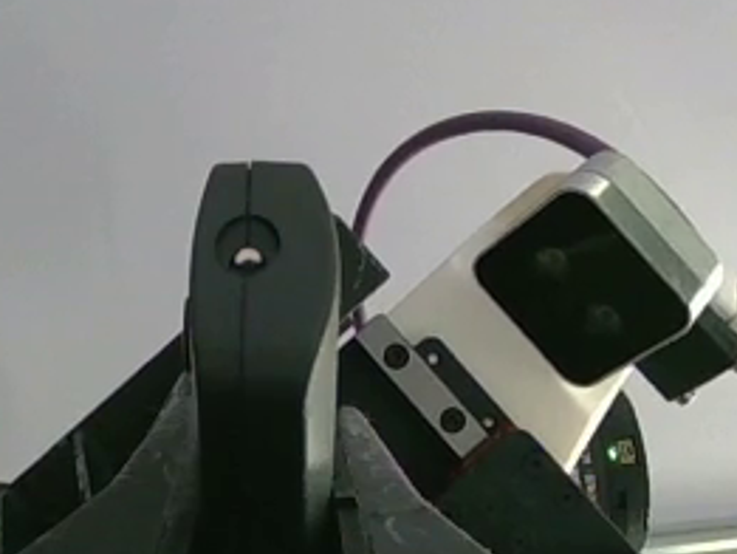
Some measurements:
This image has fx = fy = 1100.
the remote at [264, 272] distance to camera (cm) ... 10
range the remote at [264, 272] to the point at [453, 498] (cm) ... 16
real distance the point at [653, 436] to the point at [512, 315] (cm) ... 65
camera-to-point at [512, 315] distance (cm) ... 27
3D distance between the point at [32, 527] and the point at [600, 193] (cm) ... 15
